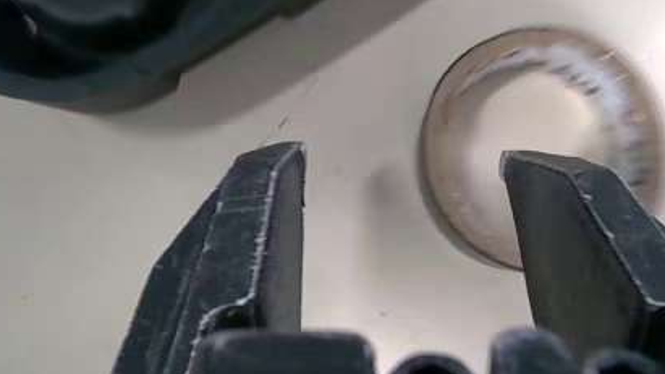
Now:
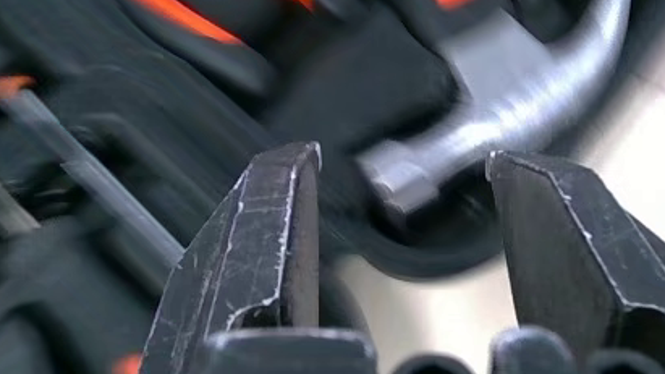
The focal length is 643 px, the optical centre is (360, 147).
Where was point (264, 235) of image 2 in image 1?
on the gripper
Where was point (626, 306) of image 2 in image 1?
on the gripper
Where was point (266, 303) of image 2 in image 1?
on the gripper
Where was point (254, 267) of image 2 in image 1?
on the gripper
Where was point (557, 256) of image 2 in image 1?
on the gripper
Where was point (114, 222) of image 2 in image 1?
out of view
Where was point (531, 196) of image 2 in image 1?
on the gripper
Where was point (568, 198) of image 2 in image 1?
on the gripper
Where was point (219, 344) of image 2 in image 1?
on the gripper
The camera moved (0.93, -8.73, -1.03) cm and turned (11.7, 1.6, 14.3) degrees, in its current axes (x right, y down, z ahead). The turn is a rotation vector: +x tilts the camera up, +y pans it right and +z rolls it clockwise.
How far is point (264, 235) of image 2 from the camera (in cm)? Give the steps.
Match in image 1: it moves with the camera, so can't triangulate
Depth by eye ~ 7.0 cm
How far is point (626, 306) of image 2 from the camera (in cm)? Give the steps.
Match in image 1: it moves with the camera, so can't triangulate
Depth by eye ~ 6.3 cm
